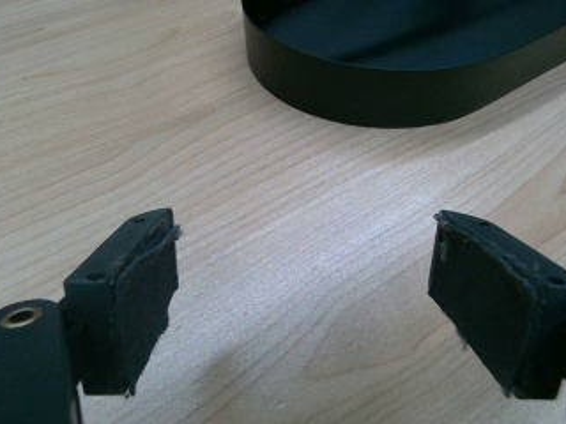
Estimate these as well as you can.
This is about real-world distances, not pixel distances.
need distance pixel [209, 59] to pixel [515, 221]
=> about 7 inches
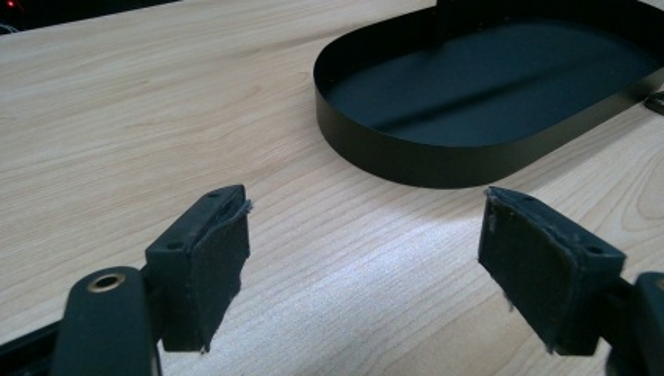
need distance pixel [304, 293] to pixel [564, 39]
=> about 13 inches
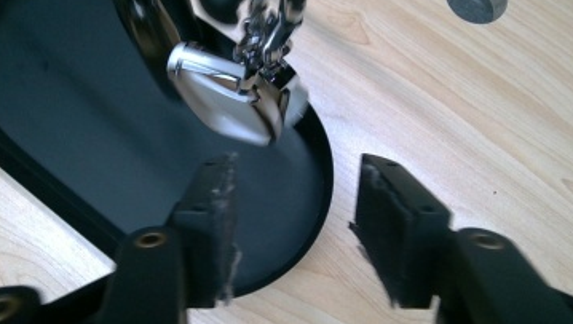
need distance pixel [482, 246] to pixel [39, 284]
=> about 10 inches
